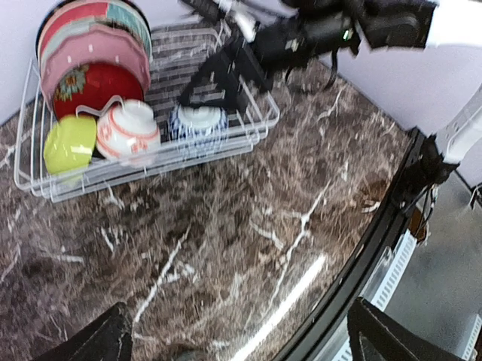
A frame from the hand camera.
The lateral shift required before the jaws line up with the blue-patterned bowl @ <201, 127> is six centimetres to the left.
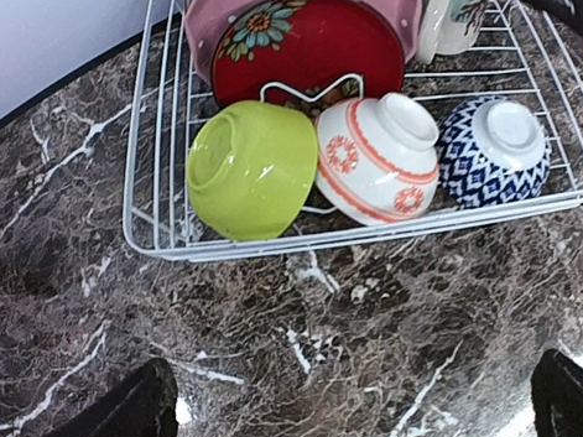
The lateral shift required before the jaws line up with the blue-patterned bowl @ <495, 151> is twelve centimetres to the right.
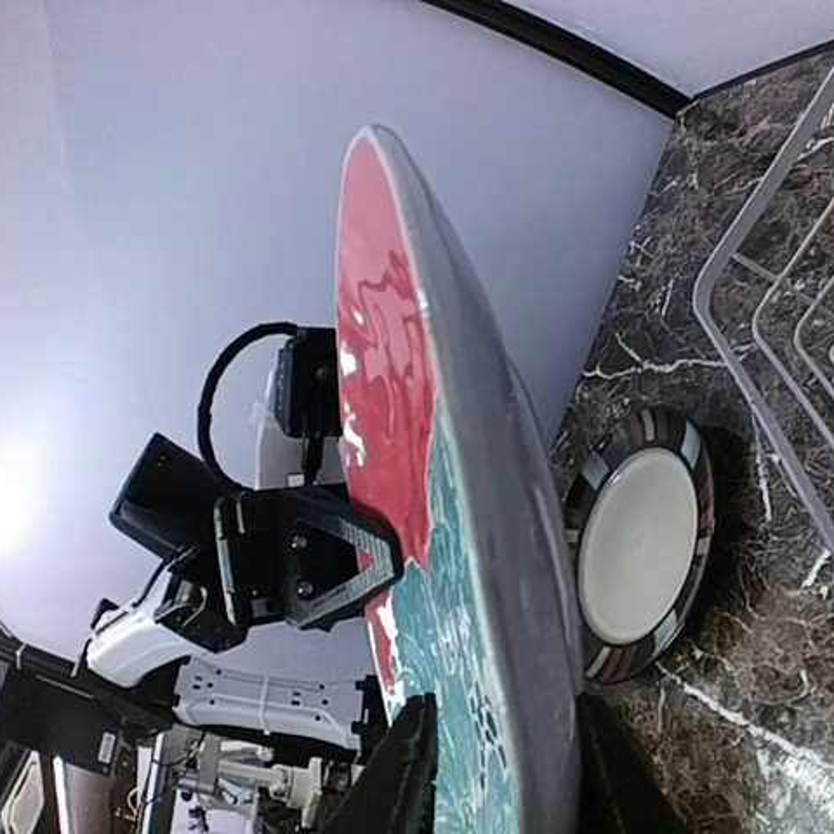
The lateral shift required before the jaws line up with the plate @ <642, 494> is eleven centimetres to the right.
